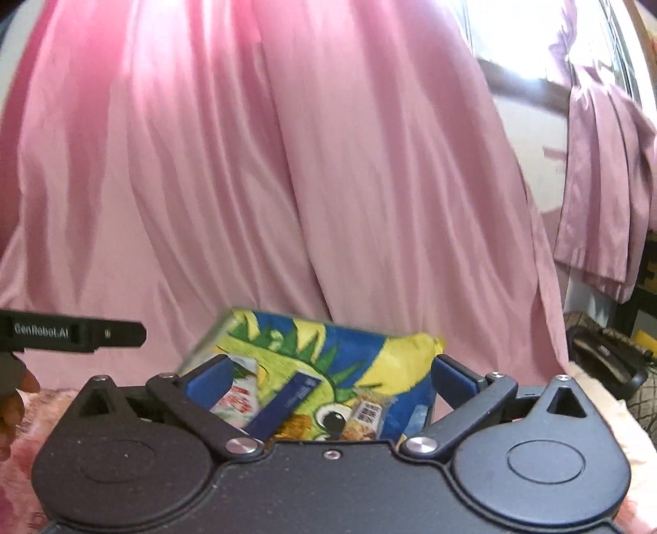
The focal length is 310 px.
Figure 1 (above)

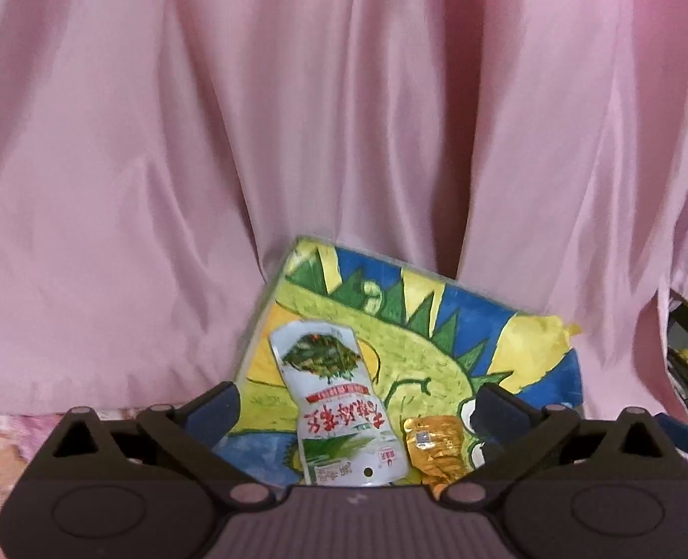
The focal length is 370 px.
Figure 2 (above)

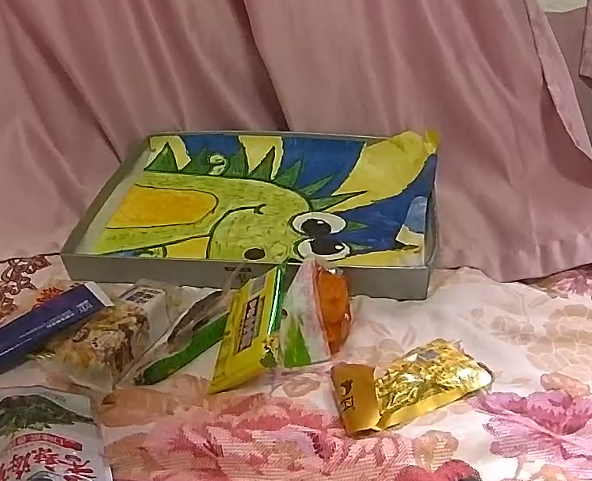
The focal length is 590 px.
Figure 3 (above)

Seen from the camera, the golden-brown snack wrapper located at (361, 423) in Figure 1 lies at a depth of 12.3in.
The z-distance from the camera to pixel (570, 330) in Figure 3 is 17.0in.
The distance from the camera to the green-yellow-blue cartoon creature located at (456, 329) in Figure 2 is 15.5in.
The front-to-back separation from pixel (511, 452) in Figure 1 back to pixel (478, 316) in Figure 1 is 13.0in.
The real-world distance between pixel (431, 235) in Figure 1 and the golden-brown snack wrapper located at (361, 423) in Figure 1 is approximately 10.1in.
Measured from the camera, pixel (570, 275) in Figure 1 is 20.3in away.
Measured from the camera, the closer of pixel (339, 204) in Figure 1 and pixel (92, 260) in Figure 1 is pixel (339, 204) in Figure 1.
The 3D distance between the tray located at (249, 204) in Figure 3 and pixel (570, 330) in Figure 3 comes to 14.3in.
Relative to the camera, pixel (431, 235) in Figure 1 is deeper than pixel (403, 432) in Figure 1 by 3.3in.
